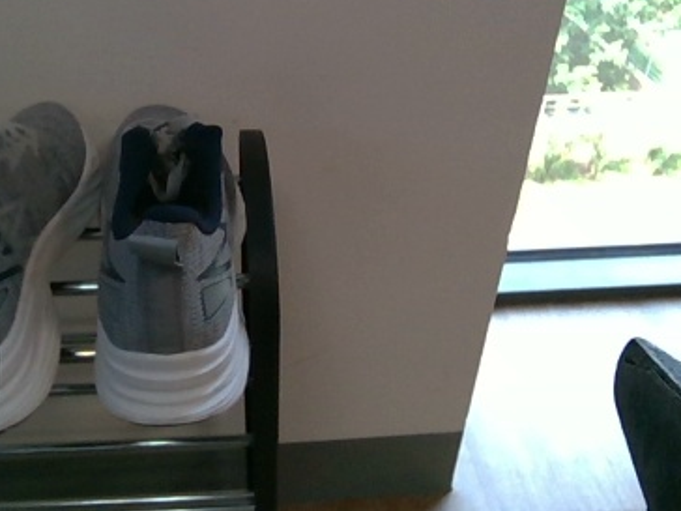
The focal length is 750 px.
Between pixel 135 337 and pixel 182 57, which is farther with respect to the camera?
pixel 182 57

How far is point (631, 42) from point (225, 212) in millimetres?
990

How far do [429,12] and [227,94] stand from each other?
0.168 metres

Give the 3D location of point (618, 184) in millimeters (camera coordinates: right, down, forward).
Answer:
(478, -126, 1353)

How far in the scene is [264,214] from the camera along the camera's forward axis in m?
0.454

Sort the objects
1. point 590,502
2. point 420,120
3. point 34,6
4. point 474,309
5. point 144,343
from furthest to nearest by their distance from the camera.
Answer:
point 590,502, point 474,309, point 420,120, point 34,6, point 144,343

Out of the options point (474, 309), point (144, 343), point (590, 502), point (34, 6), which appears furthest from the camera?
point (590, 502)

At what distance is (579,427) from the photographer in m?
1.074

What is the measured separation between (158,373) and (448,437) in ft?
1.933

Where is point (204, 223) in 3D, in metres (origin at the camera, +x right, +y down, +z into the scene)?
(-0.065, -0.015, 0.352)

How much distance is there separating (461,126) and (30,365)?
397 mm

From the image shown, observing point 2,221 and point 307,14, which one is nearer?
point 2,221

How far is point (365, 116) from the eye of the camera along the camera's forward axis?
0.612m

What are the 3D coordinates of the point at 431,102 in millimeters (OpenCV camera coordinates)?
(73, -126, 615)

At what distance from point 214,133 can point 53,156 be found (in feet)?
0.326

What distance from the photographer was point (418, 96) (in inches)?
24.02

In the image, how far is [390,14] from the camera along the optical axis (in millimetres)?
562

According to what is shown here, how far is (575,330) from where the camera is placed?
123.0 cm

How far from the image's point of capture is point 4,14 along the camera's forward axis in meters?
0.506

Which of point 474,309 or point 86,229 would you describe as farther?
point 474,309

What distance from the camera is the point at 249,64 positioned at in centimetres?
56.6

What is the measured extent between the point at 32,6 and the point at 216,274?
0.290 metres

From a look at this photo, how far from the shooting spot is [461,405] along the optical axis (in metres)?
0.867
